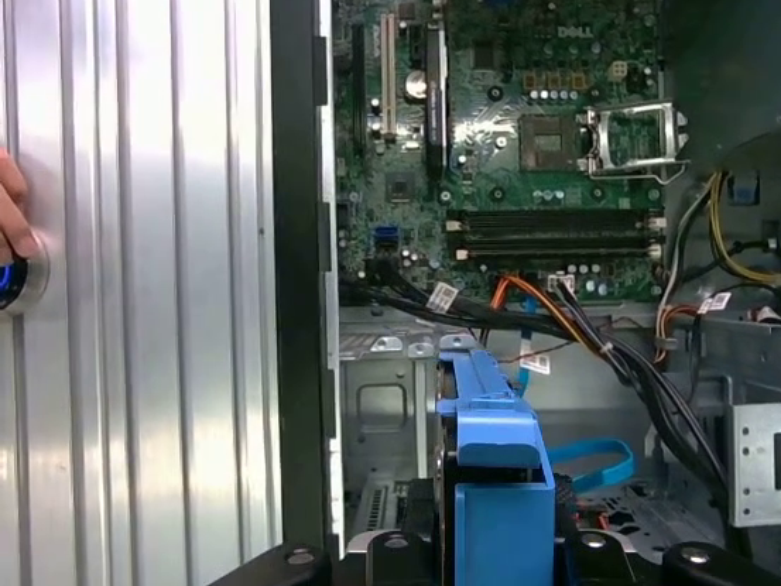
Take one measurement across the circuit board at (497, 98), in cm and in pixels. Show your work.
Physical span ≈ 20.1 cm
Endpoints: (497, 3), (497, 273)
Span in pixels = 273 - 3 = 270 px
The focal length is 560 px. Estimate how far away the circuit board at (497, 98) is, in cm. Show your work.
Distance = focal length · physical span / span in pixels = 560 · 20.1 / 270 = 41.7 cm
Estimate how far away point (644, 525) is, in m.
0.372
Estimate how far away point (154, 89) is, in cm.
41.7
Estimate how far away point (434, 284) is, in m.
0.408
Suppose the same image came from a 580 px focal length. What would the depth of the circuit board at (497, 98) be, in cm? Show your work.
Distance = focal length · physical span / span in pixels = 580 · 20.1 / 270 = 43.2 cm
